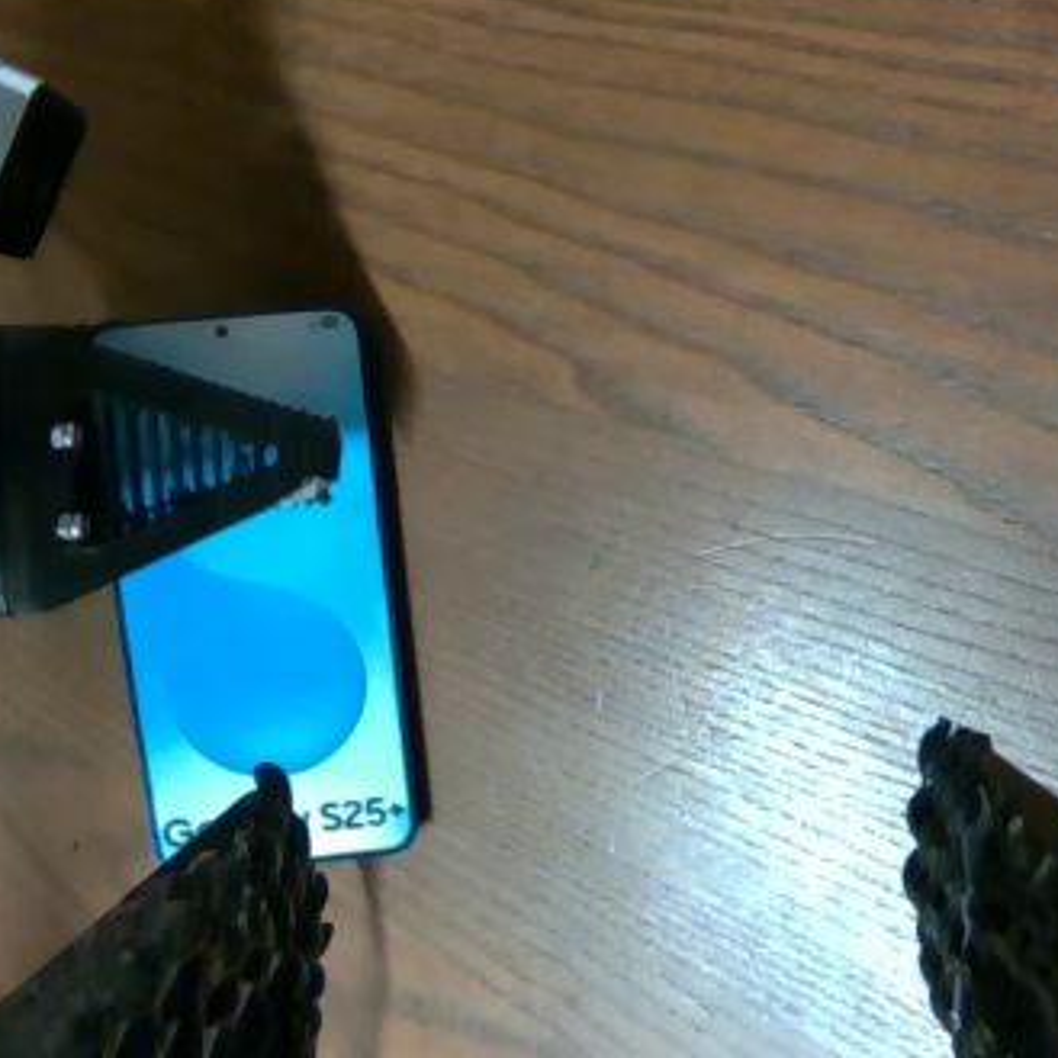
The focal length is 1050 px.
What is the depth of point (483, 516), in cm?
27.8
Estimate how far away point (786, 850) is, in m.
0.250
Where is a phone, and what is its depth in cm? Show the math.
Pixel: (262, 619)
Opposite edges: (121, 602), (403, 576)
Apparent size = sqrt((403 - 121)**2 + (602 - 576)**2) = 283 px
Actual size ~ 7.8 cm
Distance from the camera = focal length * actual size / apparent size = 1050 * 7.8 / 283 = 28.9 cm
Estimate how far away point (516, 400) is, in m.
0.267
